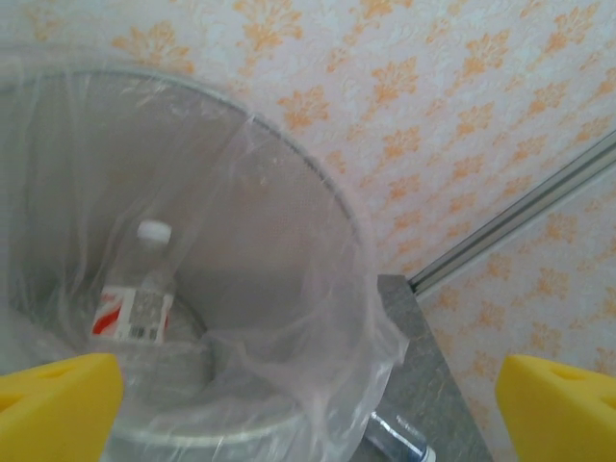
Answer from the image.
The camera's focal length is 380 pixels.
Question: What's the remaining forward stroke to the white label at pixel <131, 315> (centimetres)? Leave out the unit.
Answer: 20.6

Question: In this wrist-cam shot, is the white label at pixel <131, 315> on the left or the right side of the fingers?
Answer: left

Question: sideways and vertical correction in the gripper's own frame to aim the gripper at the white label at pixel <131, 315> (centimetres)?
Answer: left 16.2 and down 14.7

